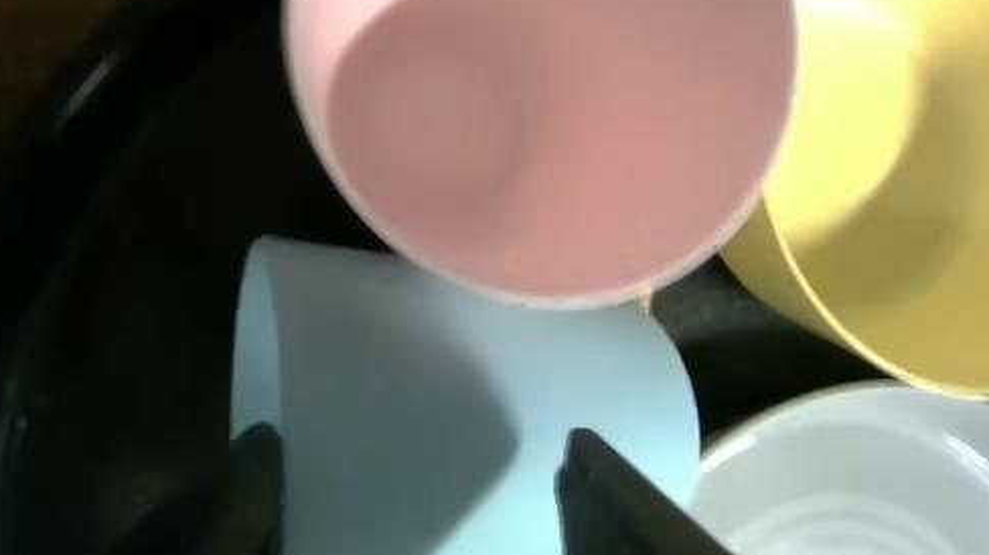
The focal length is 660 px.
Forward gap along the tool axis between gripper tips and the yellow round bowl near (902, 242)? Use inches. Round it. 4 inches from the fingertips.
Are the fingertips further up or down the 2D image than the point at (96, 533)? In the 2D image, the fingertips appear further up.
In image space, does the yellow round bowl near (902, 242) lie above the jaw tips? Yes.
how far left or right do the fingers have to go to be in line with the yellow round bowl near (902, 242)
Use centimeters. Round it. Close to 14 centimeters to the right.
